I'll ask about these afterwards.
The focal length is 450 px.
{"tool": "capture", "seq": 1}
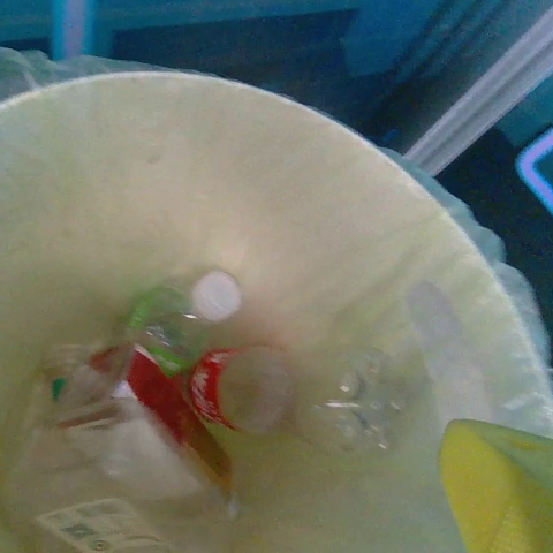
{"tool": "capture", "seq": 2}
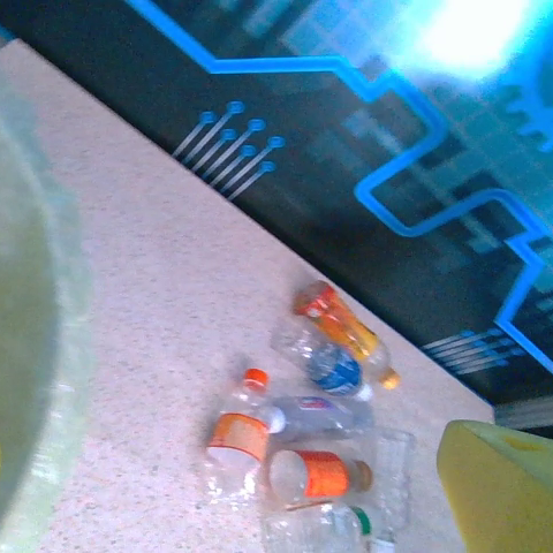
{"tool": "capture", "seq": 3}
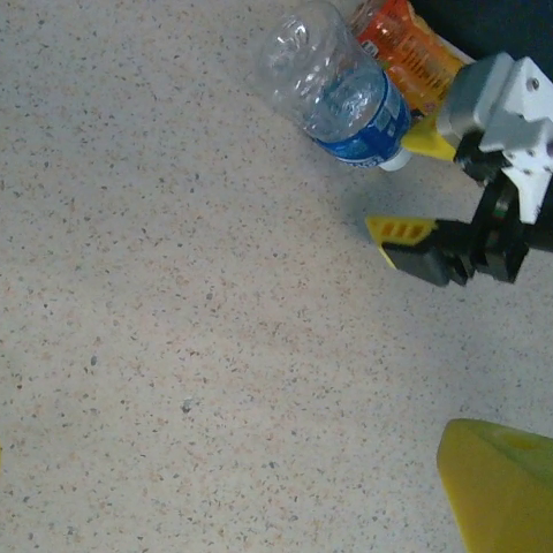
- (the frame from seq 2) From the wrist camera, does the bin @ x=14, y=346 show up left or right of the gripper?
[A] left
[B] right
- A
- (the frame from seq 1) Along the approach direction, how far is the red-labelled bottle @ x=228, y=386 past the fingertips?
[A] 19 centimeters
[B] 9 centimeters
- A
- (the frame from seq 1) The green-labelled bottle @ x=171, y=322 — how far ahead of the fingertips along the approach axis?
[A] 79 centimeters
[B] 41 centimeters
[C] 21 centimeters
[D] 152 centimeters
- C
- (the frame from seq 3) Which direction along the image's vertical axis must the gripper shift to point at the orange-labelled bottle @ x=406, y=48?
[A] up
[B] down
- A
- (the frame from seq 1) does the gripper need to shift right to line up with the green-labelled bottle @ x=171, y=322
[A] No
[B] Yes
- A
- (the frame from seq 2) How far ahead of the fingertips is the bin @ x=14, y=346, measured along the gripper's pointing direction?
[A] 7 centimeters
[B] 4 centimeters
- A
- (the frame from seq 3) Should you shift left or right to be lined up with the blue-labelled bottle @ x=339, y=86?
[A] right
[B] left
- A
